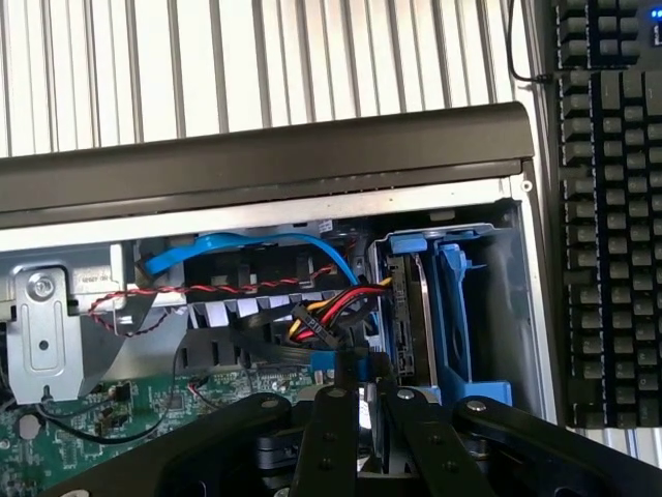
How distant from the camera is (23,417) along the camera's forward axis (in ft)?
1.109

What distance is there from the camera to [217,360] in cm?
26.5

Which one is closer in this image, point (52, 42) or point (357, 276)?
point (357, 276)

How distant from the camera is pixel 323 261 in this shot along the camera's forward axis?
0.251 metres

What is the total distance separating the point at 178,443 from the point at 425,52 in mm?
382

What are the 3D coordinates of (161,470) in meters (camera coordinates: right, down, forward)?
(-0.031, 0.041, 0.075)

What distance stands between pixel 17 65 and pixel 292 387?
1.294 feet

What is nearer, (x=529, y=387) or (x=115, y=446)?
(x=529, y=387)

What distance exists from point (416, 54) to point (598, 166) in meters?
0.183

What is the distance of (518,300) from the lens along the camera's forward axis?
20.8cm

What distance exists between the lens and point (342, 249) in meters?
0.243

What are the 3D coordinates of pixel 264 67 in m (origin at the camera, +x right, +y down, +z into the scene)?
(-0.061, -0.171, 0.374)

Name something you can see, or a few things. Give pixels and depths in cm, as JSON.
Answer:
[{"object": "disk", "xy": [422, 312], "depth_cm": 20.3}]

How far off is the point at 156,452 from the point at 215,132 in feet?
1.102

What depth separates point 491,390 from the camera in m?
0.193

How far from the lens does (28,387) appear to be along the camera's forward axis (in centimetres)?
25.9

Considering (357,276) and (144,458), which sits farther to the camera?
(357,276)

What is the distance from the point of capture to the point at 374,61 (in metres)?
0.371
